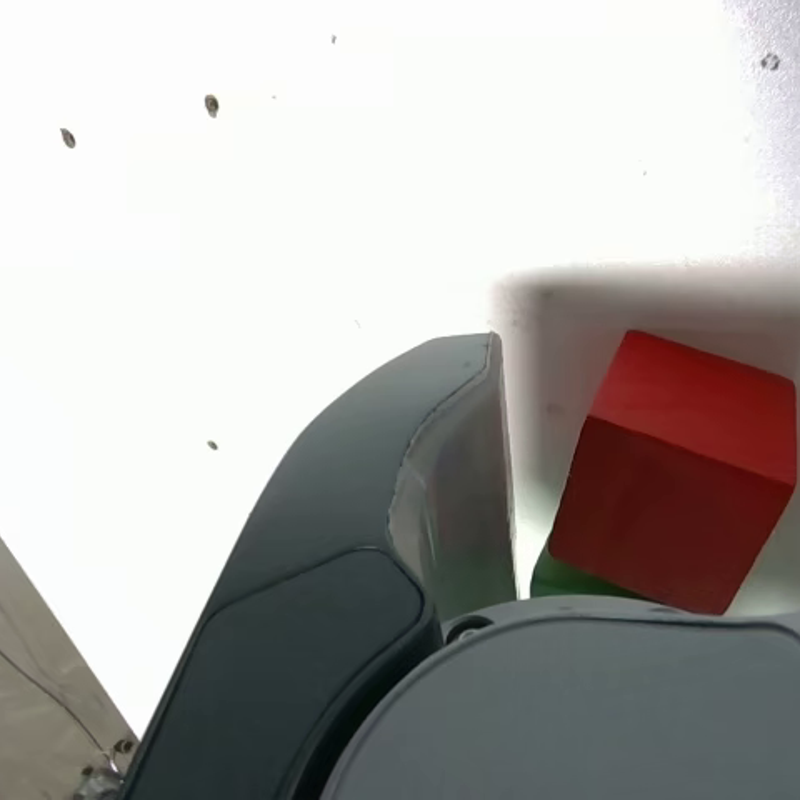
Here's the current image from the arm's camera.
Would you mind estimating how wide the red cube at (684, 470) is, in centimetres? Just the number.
3.8
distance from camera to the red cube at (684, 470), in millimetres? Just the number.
118
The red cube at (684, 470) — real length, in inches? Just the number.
2.2
